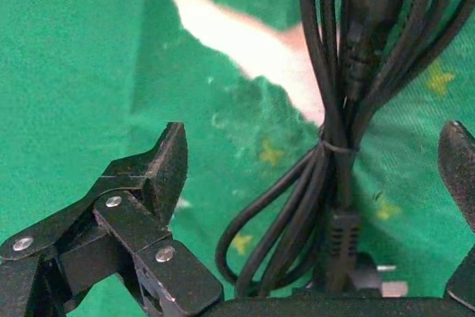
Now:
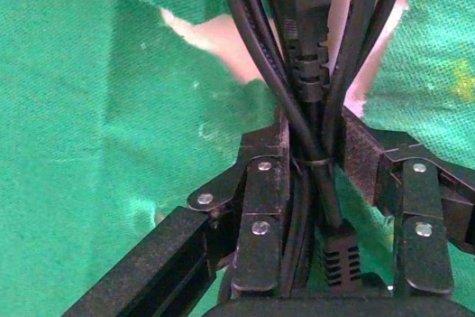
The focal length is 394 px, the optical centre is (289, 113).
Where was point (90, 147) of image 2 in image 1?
[116, 135]
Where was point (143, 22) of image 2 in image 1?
[166, 25]
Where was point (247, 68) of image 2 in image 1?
[256, 64]
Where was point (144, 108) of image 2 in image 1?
[164, 101]
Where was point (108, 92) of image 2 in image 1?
[133, 86]
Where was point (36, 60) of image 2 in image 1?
[71, 59]
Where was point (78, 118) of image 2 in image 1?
[106, 110]
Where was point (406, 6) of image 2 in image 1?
hidden
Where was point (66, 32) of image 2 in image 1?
[99, 34]
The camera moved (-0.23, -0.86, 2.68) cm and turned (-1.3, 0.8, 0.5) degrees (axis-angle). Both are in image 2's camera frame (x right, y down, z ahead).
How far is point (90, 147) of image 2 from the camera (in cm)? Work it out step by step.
Same point in image 1: (116, 135)
Lens distortion: small
With the camera's turn undone = (116, 135) rotated by (1.3, -0.8, -0.5) degrees = (110, 128)
Shift in x = 110 − 90 = 20 px
Pixels from centre = 110 − 289 = -179 px
Depth = (focal length × move right − pixels from centre × move ahead) / shift = (394 × (-0.23) − (-179) × 2.68) / 20 = (-90.62 − (-479.72)) / 20 = 389.1 / 20 = 19.5 cm
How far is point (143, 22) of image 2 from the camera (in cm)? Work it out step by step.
Same point in image 1: (166, 25)
Lens distortion: small
With the camera's turn undone = (166, 25) rotated by (1.3, -0.8, -0.5) degrees = (158, 16)
Shift in x = 158 − 143 = 15 px
Pixels from centre = 158 − 289 = -131 px
Depth = (focal length × move right − pixels from centre × move ahead) / shift = (394 × (-0.23) − (-131) × 2.68) / 15 = (-90.62 − (-351.08)) / 15 = 260.46 / 15 = 17.4 cm
